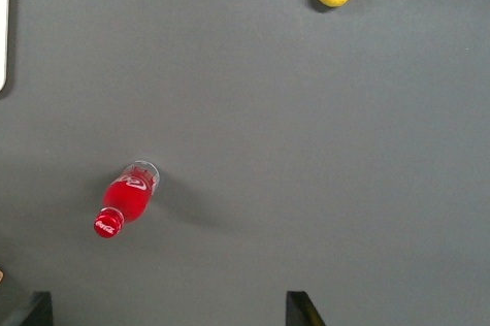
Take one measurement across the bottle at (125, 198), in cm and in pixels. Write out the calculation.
Physical span ≈ 5.0 cm
Opposite edges: (108, 189), (144, 209)
Span in pixels = √((144 − 108)² + (209 − 189)²) = 41 px
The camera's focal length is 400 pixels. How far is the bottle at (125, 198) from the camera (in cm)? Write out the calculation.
Distance = focal length × physical span ÷ span in pixels = 400 × 5.0 ÷ 41 = 48.8 cm
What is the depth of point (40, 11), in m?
0.550
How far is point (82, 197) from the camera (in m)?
0.614
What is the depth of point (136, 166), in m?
0.571
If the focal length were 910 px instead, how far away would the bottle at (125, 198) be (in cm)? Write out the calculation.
Distance = focal length × physical span ÷ span in pixels = 910 × 5.0 ÷ 41 = 111.0 cm
